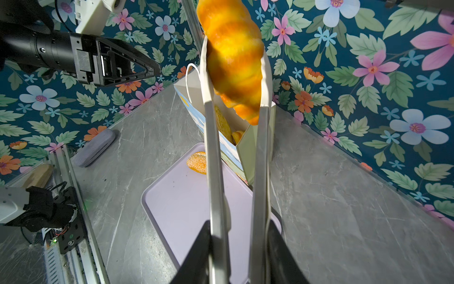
Should a person facing the camera turn left to look at the grey case at pixel <98, 144>? Answer: No
Splitting the photo down the middle, which half would be wrong to throw away if the grey case at pixel <98, 144> is needed, left or right? Answer: Left
